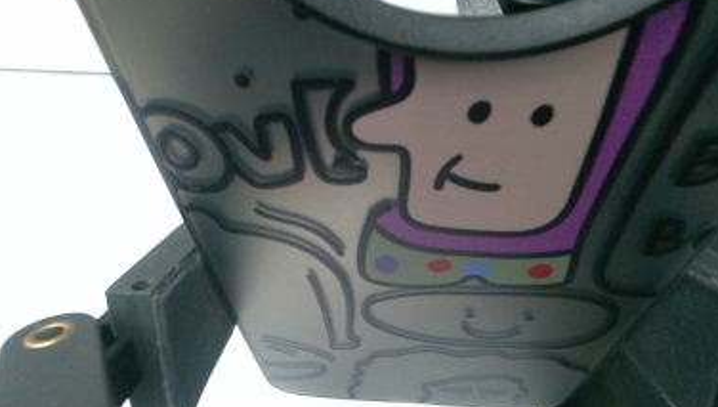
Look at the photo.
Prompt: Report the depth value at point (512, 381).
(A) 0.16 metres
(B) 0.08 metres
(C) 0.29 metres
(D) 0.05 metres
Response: B

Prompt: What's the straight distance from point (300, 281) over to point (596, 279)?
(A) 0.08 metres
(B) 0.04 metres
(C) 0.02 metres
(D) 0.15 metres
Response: B

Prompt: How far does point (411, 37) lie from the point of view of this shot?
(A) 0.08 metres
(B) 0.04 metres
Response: B

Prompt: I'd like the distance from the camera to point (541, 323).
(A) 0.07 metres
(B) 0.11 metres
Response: A

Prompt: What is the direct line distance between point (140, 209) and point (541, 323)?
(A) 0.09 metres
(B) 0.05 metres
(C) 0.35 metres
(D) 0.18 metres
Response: D

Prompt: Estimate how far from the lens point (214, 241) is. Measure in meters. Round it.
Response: 0.06 metres

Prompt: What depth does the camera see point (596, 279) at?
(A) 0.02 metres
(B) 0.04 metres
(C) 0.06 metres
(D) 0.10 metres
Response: C

